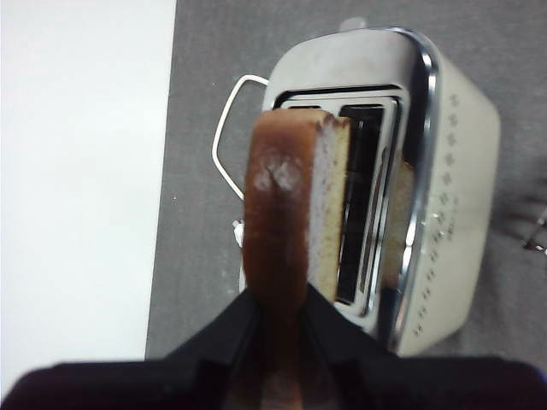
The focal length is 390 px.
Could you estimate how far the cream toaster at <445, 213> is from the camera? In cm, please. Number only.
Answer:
27.3
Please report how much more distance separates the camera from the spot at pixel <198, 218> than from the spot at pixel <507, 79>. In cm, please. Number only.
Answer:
31.4
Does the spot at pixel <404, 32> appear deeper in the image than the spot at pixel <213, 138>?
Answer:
no
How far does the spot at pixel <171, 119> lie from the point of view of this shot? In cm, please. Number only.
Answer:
75.7
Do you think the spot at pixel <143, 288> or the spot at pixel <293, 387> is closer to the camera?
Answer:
spot at pixel <293, 387>
